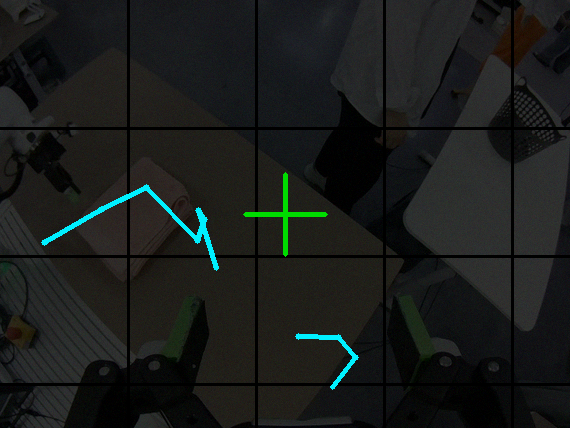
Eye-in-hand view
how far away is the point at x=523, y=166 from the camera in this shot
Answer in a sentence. From the look of it, the point at x=523, y=166 is 1043mm from the camera.
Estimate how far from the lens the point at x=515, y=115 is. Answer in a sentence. The camera is separated from the point at x=515, y=115 by 883mm.
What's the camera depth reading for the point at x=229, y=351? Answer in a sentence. The estimated depth of the point at x=229, y=351 from the camera is 681mm.
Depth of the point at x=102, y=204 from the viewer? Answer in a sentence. From where the picture was taken, the point at x=102, y=204 is about 701mm away.
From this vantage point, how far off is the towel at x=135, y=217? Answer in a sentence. The depth of the towel at x=135, y=217 is 711mm.
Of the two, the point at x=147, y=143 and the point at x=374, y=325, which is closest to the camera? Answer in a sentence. Checking the point at x=147, y=143 against the point at x=374, y=325, the one with less depth is the point at x=147, y=143.
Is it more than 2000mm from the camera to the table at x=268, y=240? No.
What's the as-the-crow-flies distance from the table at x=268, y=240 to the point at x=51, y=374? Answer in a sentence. The real-world distance between the table at x=268, y=240 and the point at x=51, y=374 is approximately 755mm.
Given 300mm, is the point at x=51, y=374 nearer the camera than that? No.
